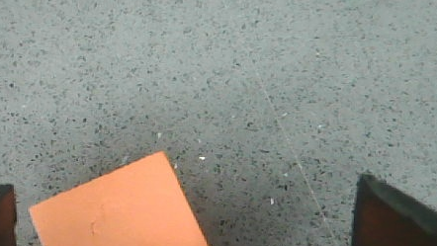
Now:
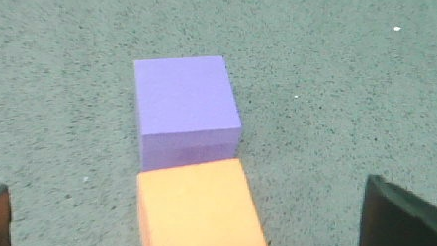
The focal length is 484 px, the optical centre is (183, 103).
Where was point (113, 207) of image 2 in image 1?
out of view
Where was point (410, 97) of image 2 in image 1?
[137, 46]
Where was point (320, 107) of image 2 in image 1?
[10, 85]
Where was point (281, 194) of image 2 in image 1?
out of view
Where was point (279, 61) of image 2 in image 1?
out of view
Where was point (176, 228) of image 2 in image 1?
out of view
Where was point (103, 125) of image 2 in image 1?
out of view
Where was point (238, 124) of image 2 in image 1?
out of view
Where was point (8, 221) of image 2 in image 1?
on the gripper
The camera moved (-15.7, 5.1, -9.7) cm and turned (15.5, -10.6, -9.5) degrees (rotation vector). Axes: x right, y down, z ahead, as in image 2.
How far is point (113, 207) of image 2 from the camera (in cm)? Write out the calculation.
In image 1: out of view, so can't triangulate
Depth ~ 31.6 cm
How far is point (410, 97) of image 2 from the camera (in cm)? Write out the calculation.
In image 1: (137, 46)
Lens distortion: small
Without the rotation = (137, 46) rotated by (-15.5, 10.6, 9.5) degrees = (226, 178)
Parallax in x = 226 - 410 = -184 px
Pixels from centre = 226 - 183 = 43 px
Depth = (focal length * move right - pixels from centre * move ahead) / parallax = (484 * (-15.7) - 43 * (-9.7)) / (-184) = (-7598.8 - (-417.1)) / (-184) = -7181.7 / (-184) = 39.0 cm
